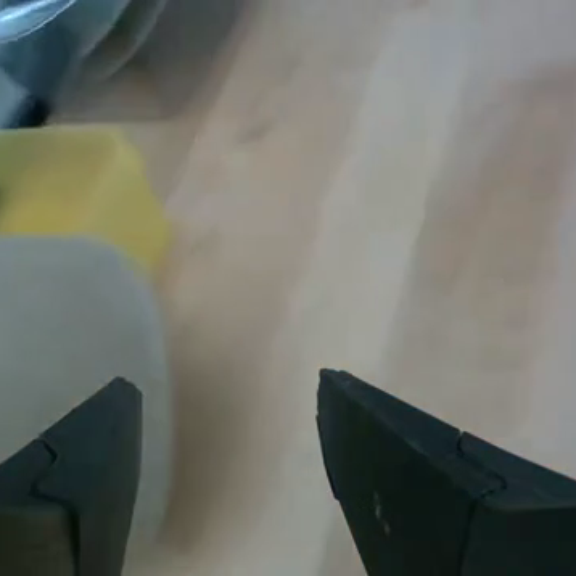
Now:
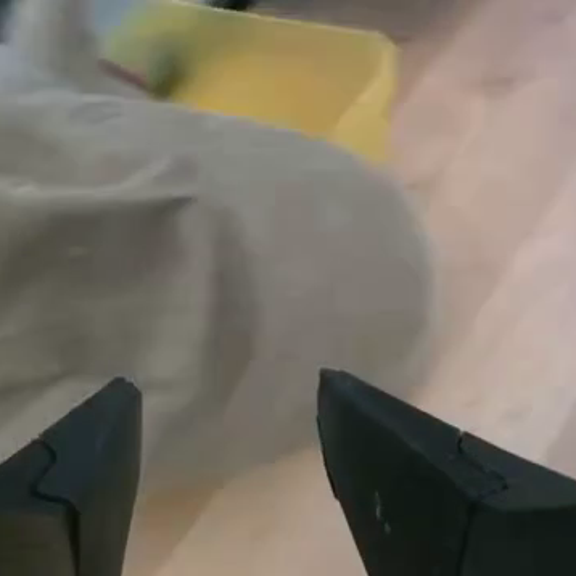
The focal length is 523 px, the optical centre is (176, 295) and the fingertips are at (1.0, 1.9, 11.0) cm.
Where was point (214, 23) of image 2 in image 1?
[8, 145]
